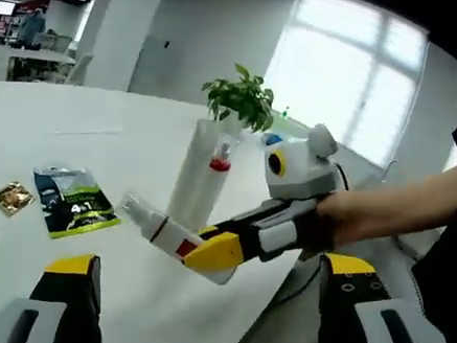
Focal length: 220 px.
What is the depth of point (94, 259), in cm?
9.5
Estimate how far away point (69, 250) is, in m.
0.22
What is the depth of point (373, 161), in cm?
194.2
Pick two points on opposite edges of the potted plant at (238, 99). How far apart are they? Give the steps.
Real size ≈ 30.3 cm
Edges: (227, 80), (258, 130)
Size in the image = √((258 - 227)² + (130 - 80)²) = 59 px
